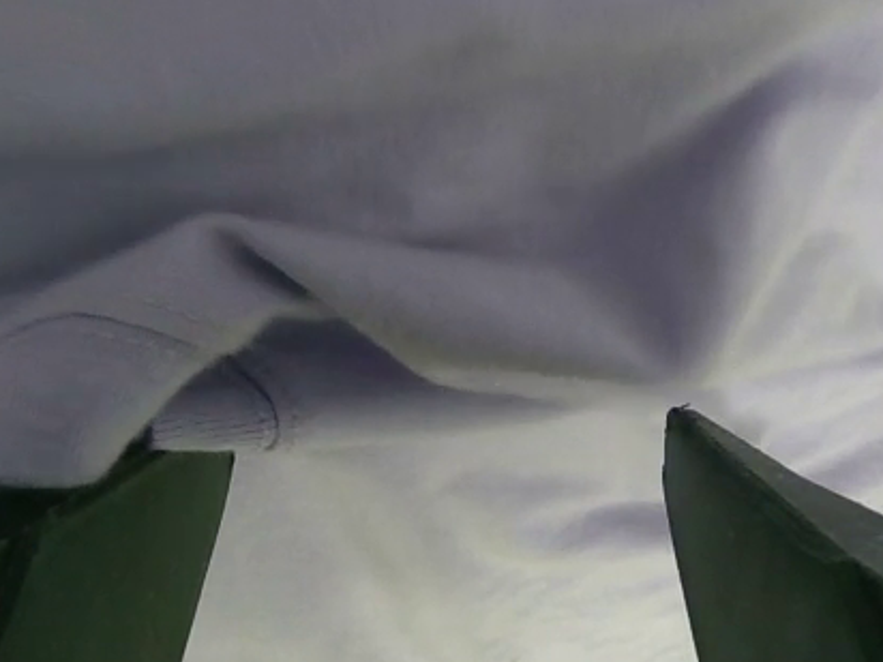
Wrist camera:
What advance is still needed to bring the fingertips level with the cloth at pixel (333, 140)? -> Roughly 1.8 cm ahead of the tips.
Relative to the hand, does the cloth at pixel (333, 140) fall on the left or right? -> For the cloth at pixel (333, 140), it's left.
